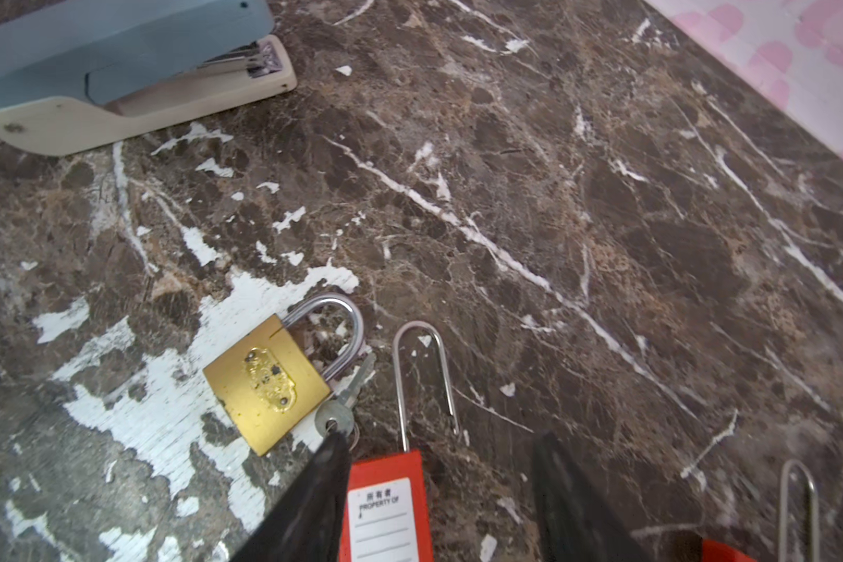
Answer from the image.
Suppose the blue stapler gets towed away from the small silver key near x=342, y=404. Which side of the blue stapler is at the front, right or left?
(a) left
(b) right
(a)
Would pulling the small silver key near x=342, y=404 toward the blue stapler mean dragging it to the right in the image?
(a) no
(b) yes
(a)
If the photo is revealed on screen with an upward wipe, which of the small silver key near x=342, y=404 or the blue stapler shows up first?
(a) the small silver key
(b) the blue stapler
(a)
